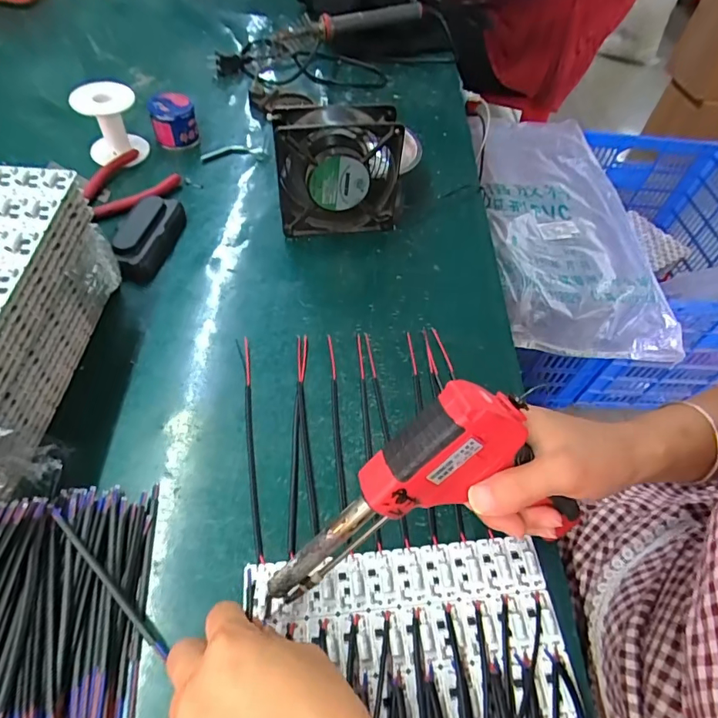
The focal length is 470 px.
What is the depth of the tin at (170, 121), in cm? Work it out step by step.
Endpoints: (173, 92), (173, 150)
Actual span ≈ 7.1 cm
Apparent span = 150 - 92 = 58 px
Depth = focal length · actual span / apparent span = 470 · 7.1 / 58 = 57.5 cm
